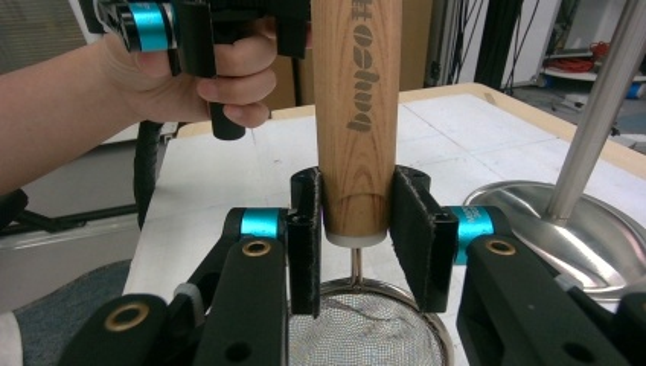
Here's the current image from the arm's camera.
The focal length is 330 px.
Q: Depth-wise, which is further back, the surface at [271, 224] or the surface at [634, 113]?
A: The surface at [634, 113].
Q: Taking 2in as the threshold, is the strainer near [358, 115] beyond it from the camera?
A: Yes.
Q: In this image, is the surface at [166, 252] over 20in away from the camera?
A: No.
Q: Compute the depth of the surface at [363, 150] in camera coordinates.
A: 3.3in.
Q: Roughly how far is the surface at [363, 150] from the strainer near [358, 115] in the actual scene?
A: 0.4in.
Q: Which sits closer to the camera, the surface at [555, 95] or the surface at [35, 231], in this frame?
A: The surface at [35, 231].
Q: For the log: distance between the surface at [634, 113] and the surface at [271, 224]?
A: 117.8in.
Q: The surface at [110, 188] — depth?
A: 68.3in.
